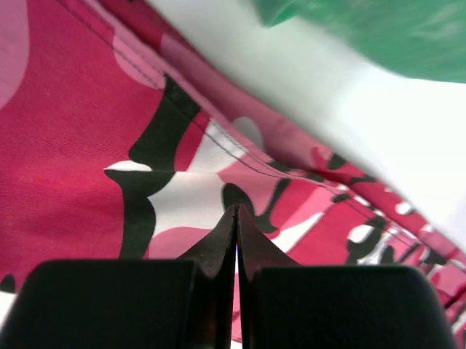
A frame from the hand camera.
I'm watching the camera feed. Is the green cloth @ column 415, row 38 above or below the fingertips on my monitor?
above

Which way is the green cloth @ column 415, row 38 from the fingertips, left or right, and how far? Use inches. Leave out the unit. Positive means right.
3.1

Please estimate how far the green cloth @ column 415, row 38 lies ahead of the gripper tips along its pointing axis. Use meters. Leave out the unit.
0.042

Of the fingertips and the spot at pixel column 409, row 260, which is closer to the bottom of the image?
the spot at pixel column 409, row 260

